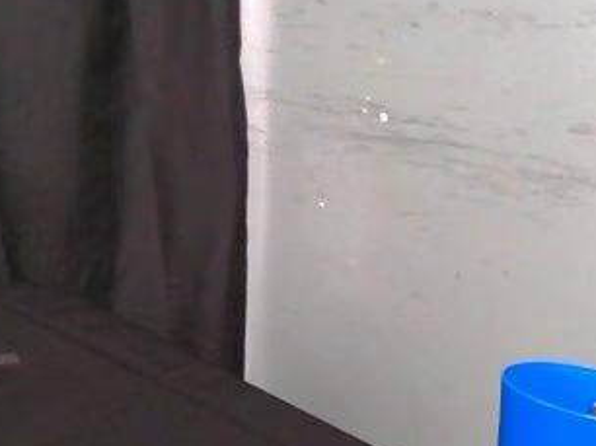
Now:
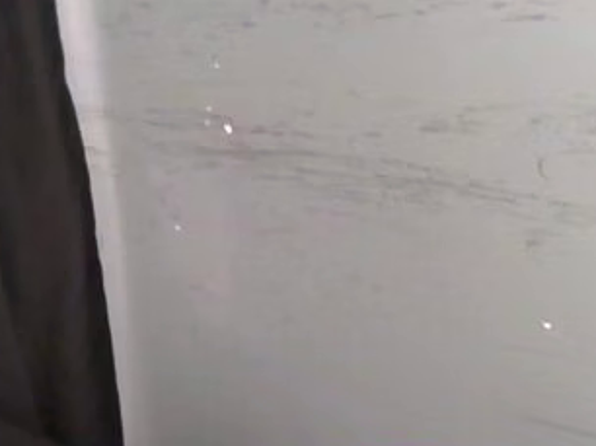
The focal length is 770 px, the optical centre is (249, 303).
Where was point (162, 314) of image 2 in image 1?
[296, 282]
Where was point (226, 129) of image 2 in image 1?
[382, 117]
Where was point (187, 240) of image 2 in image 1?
[330, 215]
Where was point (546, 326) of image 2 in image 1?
out of view
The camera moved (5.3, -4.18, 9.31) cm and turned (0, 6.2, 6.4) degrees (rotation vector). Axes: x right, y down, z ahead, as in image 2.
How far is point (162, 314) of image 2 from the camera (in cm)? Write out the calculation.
Same point in image 1: (296, 282)
Lens distortion: small
With the camera's turn undone = (296, 282) rotated by (0, -6.2, -6.4) degrees = (210, 282)
Parallax in x = 210 - 162 = 48 px
Pixels from centre = 210 - 249 = -39 px
Depth = (focal length * move right - pixels from centre * move ahead) / parallax = (770 * 5.3 - (-39) * 9.31) / 48 = (4081 - (-363.09)) / 48 = 4444.09 / 48 = 92.6 cm
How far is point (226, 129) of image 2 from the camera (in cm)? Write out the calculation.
Same point in image 1: (382, 117)
Lens distortion: small
With the camera's turn undone = (382, 117) rotated by (0, -6.2, -6.4) degrees = (276, 110)
Parallax in x = 276 - 226 = 50 px
Pixels from centre = 276 - 249 = 27 px
Depth = (focal length * move right - pixels from centre * move ahead) / parallax = (770 * 5.3 - 27 * 9.31) / 50 = (4081 - 251.37) / 50 = 3829.63 / 50 = 76.6 cm
